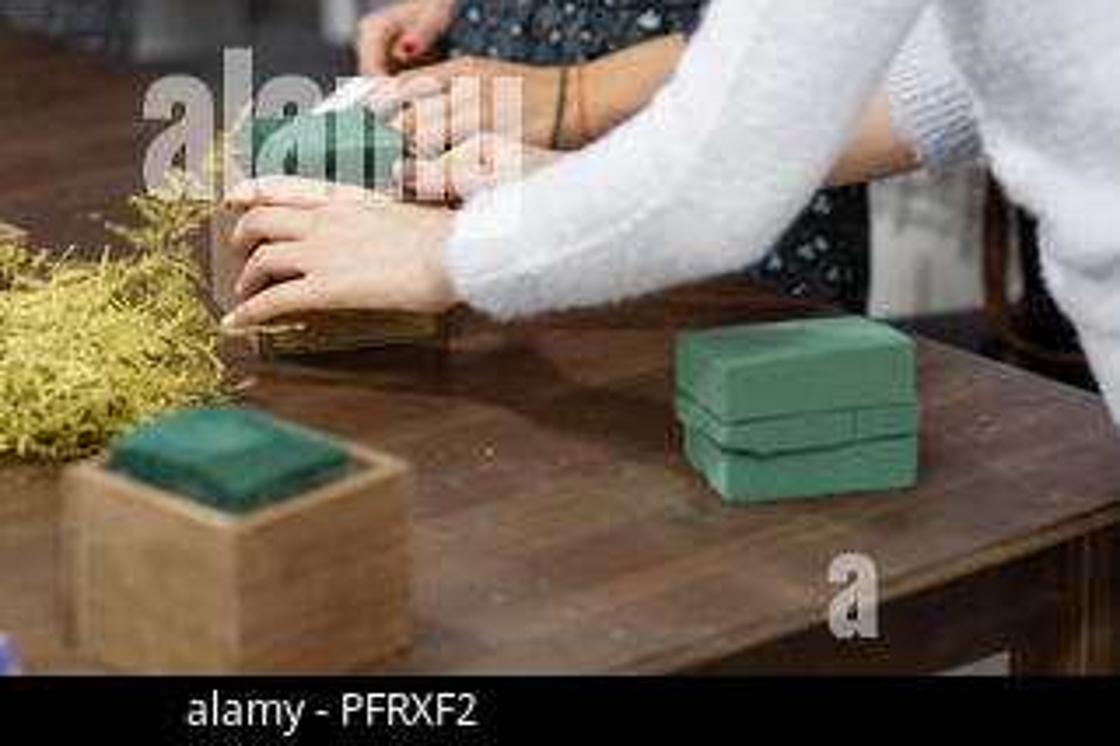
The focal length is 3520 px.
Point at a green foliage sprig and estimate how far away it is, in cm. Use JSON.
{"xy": [75, 344], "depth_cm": 167.9}
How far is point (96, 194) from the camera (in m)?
2.039
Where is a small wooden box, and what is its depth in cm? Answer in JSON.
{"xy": [239, 576], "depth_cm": 142.5}
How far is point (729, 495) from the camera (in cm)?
162.4
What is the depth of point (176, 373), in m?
1.724
